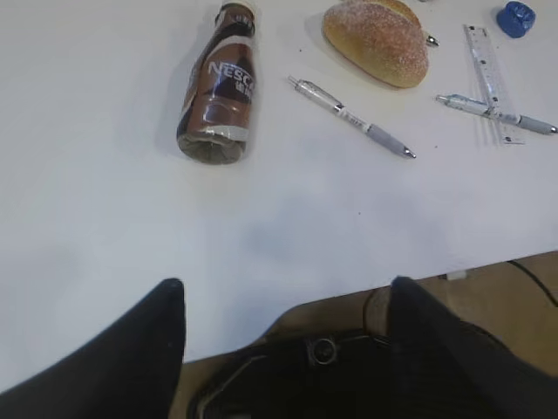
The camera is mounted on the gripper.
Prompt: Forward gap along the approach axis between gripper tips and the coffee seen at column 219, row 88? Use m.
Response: 0.250 m

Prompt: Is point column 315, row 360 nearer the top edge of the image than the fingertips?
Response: no

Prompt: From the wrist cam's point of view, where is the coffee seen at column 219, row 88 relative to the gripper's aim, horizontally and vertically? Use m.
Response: 0.053 m to the left, then 0.029 m up

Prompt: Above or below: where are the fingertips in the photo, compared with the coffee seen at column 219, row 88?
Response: below

